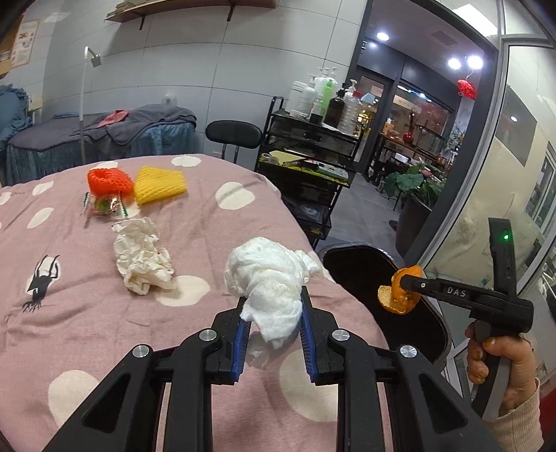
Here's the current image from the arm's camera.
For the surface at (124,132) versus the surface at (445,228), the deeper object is the surface at (445,228).
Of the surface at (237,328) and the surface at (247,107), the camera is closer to the surface at (237,328).
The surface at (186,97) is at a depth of 113.1 cm.
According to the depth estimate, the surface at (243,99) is 112.0 cm from the camera.
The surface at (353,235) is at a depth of 207.3 cm.
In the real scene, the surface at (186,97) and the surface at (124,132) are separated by 65.4 cm, point to point.
